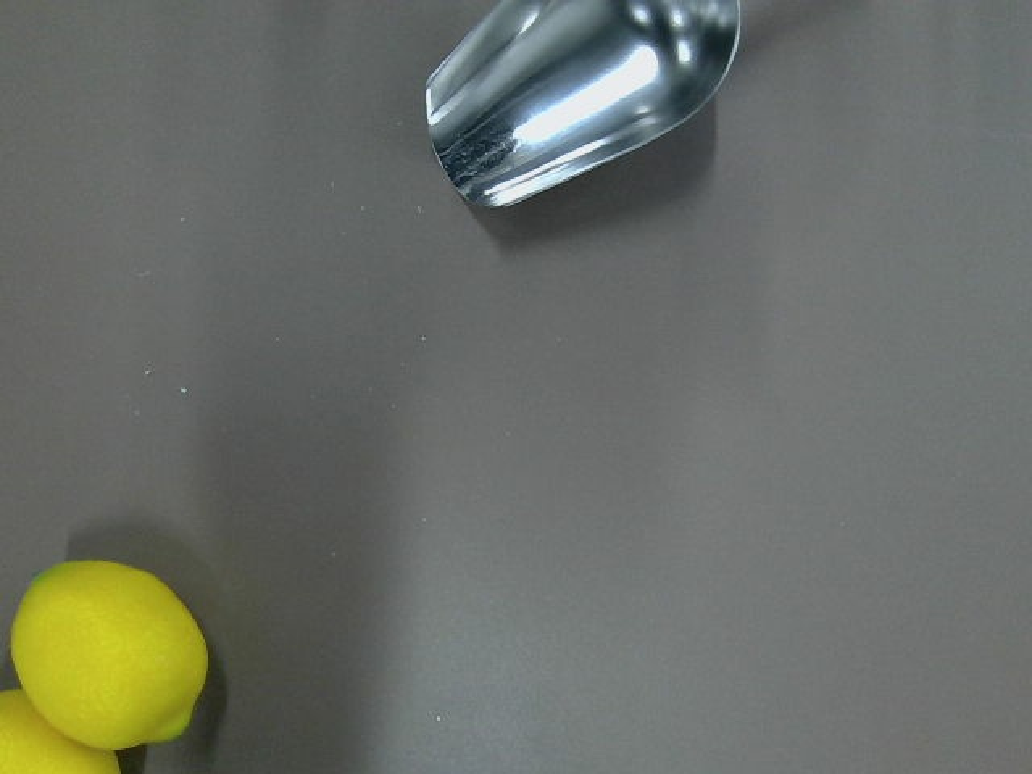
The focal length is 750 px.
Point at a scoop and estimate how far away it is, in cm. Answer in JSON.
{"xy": [553, 87], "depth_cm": 33.4}
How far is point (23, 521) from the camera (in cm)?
35.7
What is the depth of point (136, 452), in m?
0.357
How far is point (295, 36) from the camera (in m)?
0.361
